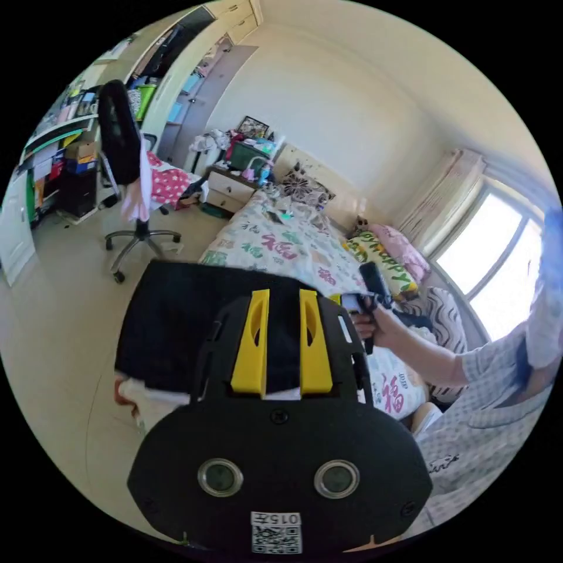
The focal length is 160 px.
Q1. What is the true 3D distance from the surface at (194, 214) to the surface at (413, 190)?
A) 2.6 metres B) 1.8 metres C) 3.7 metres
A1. C) 3.7 metres

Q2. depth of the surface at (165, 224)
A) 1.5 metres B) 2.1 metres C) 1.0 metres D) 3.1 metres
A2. A) 1.5 metres

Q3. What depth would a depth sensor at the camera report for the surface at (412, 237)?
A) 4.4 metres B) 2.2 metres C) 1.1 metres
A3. B) 2.2 metres

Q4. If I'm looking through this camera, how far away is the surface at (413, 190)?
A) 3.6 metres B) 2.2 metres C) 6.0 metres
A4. B) 2.2 metres

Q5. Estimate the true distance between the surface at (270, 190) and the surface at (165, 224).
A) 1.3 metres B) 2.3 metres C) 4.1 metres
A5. A) 1.3 metres

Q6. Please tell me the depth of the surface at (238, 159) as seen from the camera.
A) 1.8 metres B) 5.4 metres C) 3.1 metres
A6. A) 1.8 metres

